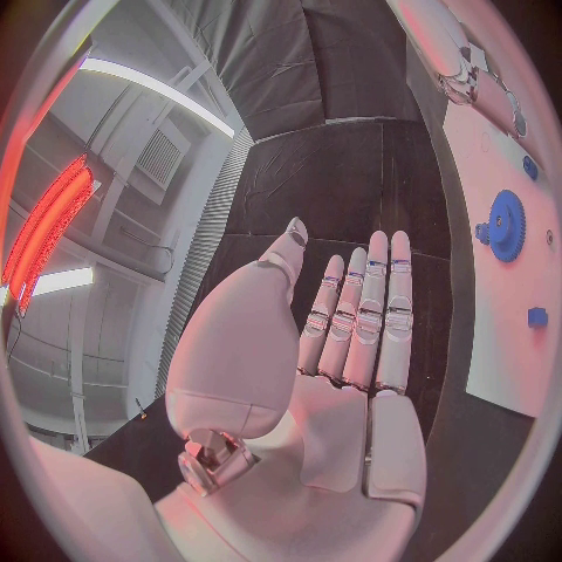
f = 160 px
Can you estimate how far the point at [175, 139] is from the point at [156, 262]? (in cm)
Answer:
~120.0 cm
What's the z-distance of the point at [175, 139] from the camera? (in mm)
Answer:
Estimated at 1326 mm.
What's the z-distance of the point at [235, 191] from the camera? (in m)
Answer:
It's about 1.178 m away.
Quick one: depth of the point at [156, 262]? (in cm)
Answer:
It's roughly 136.6 cm from the lens.
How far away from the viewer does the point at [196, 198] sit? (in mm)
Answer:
1481 mm, roughly.
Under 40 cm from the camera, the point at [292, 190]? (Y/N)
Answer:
N
